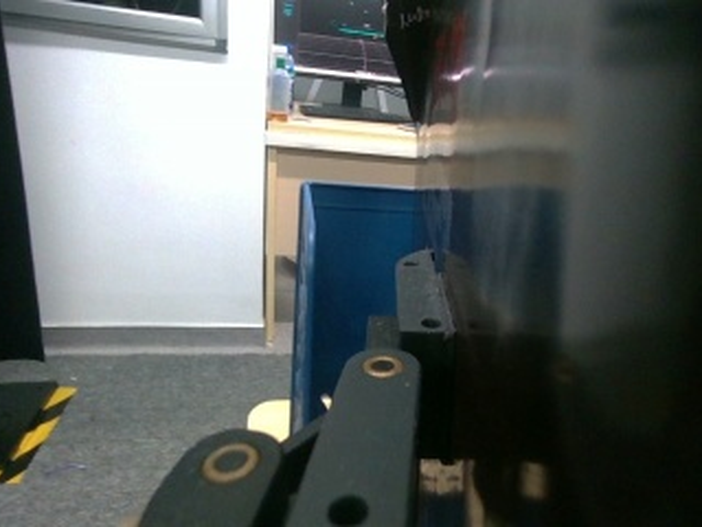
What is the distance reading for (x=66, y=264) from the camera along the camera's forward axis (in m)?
1.46

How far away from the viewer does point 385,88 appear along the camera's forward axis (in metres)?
1.79

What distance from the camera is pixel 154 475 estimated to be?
113.8cm

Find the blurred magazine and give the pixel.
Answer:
(501, 165)

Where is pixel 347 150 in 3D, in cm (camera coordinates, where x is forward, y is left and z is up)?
(141.9, 0.6, 33.5)

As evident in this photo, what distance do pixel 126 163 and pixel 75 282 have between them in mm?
400

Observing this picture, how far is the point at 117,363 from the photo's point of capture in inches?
59.53

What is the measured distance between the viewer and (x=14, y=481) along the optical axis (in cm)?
110.4

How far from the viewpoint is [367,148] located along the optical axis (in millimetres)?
1425

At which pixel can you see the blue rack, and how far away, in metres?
[354, 288], 0.273 metres

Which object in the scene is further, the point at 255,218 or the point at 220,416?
the point at 255,218

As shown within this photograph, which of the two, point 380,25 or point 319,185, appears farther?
point 380,25

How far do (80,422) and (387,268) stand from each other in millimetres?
1292

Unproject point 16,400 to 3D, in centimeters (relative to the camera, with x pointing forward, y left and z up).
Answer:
(131.6, 86.3, -35.6)

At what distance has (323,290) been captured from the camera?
26.8 cm

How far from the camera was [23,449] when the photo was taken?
3.887 ft

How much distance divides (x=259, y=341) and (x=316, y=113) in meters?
0.79

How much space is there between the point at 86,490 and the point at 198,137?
2.957ft
